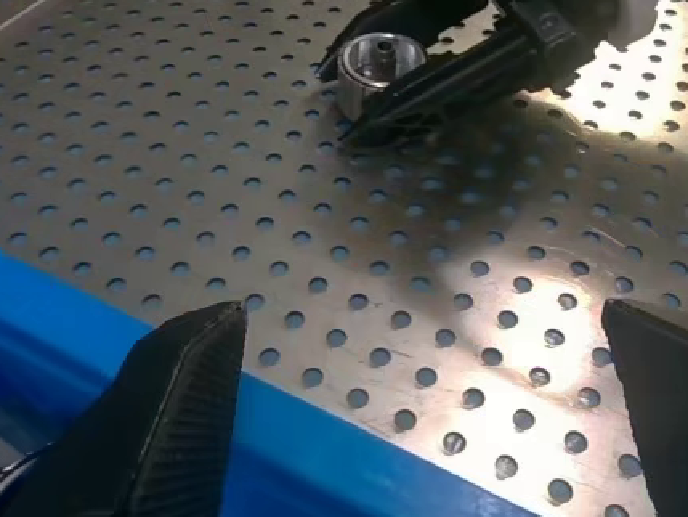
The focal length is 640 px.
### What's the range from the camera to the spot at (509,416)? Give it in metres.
0.177

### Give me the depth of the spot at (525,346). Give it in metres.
0.191

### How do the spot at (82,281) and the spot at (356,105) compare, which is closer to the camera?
spot at (82,281)

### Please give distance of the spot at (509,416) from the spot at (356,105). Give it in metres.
0.134

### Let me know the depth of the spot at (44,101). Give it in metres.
0.278

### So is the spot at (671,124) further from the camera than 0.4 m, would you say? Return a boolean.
False

